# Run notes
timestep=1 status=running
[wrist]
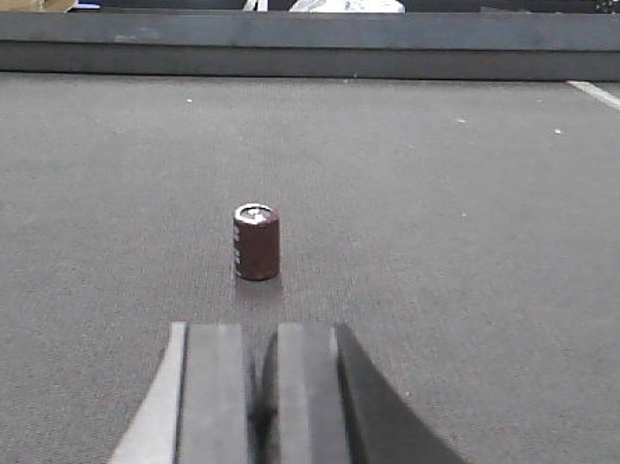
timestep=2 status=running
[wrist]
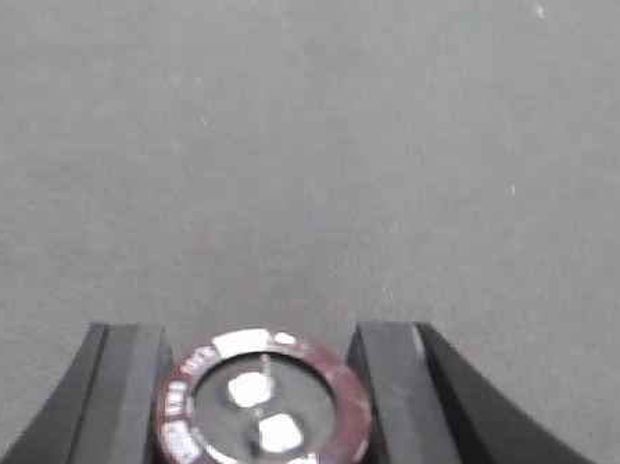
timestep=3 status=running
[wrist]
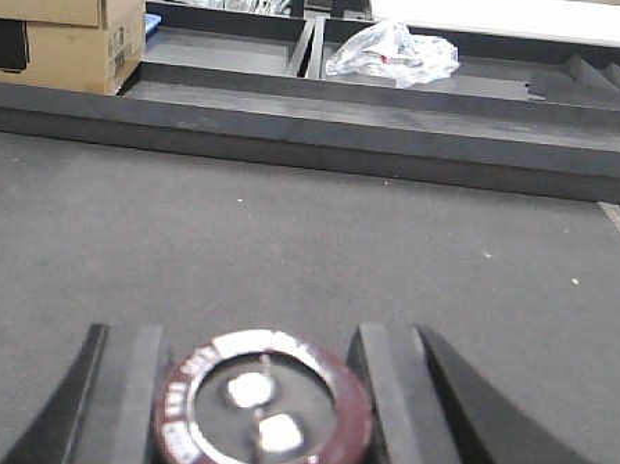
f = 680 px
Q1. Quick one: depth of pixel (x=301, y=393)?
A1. ~9.4 centimeters.

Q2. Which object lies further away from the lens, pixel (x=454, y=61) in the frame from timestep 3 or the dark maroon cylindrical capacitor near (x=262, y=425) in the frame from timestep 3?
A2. Pixel (x=454, y=61) in the frame from timestep 3.

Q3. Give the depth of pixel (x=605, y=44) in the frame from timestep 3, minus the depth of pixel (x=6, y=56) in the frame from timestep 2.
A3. 132.6 centimeters.

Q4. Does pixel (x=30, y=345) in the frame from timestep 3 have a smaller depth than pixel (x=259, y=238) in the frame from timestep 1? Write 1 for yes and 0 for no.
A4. 0

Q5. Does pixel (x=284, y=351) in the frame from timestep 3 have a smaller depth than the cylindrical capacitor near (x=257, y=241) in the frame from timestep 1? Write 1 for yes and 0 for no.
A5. 1

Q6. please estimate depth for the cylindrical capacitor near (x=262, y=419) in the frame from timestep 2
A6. ~9.2 centimeters.

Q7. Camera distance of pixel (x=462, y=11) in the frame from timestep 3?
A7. ~209.5 centimeters.

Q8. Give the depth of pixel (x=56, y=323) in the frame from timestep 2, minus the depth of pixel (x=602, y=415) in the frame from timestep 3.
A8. -22.9 centimeters.

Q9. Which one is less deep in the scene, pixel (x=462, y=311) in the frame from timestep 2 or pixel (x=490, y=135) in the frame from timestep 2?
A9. Pixel (x=462, y=311) in the frame from timestep 2.

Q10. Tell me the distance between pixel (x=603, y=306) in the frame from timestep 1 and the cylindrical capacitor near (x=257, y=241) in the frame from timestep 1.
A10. ~21.0 centimeters.

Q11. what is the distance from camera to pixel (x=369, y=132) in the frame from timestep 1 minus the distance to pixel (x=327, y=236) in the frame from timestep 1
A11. ~20.5 centimeters.

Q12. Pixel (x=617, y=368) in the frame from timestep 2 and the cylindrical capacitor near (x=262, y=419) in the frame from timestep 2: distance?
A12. ~38.2 centimeters.

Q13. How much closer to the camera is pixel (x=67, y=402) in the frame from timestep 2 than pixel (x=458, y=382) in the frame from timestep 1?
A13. 26.9 centimeters.

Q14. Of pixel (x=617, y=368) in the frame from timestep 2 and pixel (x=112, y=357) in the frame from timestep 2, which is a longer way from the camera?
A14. Pixel (x=617, y=368) in the frame from timestep 2.

